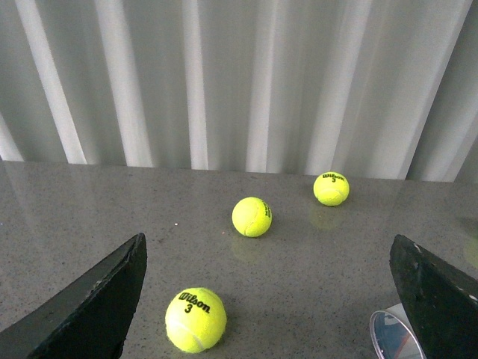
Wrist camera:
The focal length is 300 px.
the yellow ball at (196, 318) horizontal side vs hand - Left.
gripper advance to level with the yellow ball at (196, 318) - 124 mm.
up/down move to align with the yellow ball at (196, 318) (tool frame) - Down by 211 mm.
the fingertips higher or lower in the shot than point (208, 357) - Higher.
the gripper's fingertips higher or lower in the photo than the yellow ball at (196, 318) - Higher.
